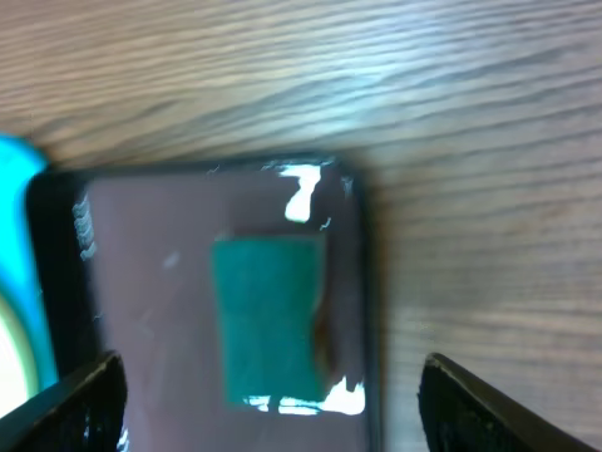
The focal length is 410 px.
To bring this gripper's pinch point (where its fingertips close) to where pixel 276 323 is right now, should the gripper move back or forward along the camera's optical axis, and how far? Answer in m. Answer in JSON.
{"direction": "forward", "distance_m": 0.107}

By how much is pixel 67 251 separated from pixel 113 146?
70 millimetres

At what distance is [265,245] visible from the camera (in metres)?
0.195

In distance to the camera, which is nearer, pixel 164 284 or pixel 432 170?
pixel 432 170

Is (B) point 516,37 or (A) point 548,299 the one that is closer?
(B) point 516,37

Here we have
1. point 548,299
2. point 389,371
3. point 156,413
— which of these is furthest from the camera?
point 156,413

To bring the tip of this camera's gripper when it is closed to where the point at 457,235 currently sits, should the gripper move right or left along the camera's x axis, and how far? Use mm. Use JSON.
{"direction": "right", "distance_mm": 85}

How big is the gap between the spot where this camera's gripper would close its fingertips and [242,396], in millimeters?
136

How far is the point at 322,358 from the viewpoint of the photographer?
0.218 meters

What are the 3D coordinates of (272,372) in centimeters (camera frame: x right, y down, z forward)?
(-1.5, 7.5, 20.8)

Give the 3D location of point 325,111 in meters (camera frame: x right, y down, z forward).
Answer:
(0.012, -0.058, 0.208)

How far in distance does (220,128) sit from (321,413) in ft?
0.574

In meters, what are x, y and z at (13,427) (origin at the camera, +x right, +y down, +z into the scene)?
(-0.043, 0.030, 0.057)

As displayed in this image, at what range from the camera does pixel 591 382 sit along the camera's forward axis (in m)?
0.212

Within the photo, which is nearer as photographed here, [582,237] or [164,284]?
[582,237]

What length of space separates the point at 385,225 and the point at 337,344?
7.2 cm

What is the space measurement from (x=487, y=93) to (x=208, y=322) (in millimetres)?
192

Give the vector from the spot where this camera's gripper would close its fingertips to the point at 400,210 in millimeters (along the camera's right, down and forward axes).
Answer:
(58, -42, 117)

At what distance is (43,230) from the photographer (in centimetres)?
22.0

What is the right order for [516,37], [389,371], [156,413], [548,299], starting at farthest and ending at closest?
1. [156,413]
2. [389,371]
3. [548,299]
4. [516,37]

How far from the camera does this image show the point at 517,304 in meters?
0.210

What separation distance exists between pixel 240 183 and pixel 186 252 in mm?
54

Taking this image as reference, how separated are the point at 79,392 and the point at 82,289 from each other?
20.1cm

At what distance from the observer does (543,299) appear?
208 mm

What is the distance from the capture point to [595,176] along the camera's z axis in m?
0.192

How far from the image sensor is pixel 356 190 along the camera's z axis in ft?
0.690

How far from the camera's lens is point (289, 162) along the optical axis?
8.45 inches
